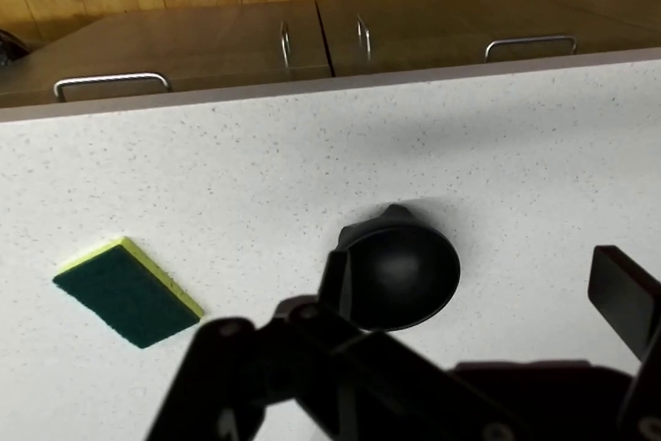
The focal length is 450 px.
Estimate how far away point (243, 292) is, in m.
0.453
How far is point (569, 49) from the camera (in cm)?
49.0
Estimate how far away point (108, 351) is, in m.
0.465
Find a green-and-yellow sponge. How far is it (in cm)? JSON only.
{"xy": [114, 280], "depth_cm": 40.5}
